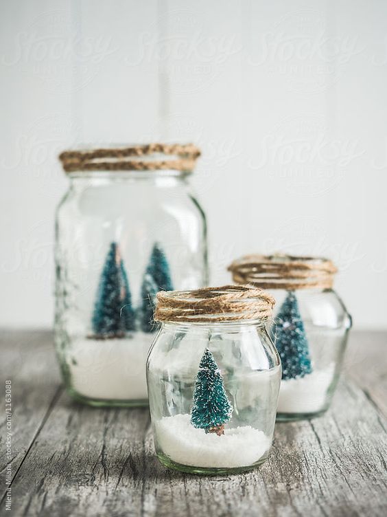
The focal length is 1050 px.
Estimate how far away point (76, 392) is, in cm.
71.0
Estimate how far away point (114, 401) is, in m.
0.70
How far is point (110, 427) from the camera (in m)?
0.66
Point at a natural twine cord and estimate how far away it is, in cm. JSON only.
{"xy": [134, 155], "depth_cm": 69.2}
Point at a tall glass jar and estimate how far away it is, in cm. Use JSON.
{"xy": [121, 264], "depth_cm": 69.5}
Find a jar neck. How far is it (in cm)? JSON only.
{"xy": [130, 178], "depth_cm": 70.6}
